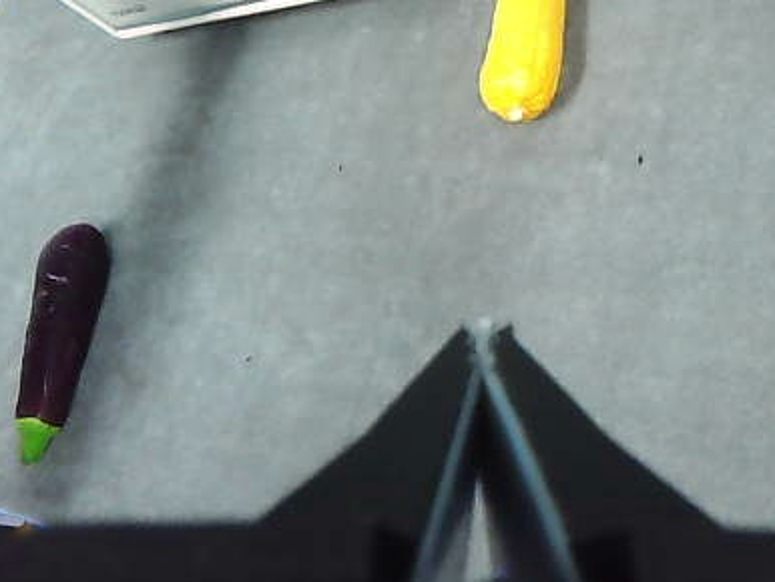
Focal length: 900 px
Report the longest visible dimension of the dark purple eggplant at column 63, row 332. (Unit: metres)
0.163
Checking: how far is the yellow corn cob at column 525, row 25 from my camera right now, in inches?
20.7
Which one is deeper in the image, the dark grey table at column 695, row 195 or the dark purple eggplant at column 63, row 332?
dark purple eggplant
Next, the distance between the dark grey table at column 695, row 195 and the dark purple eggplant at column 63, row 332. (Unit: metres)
0.446
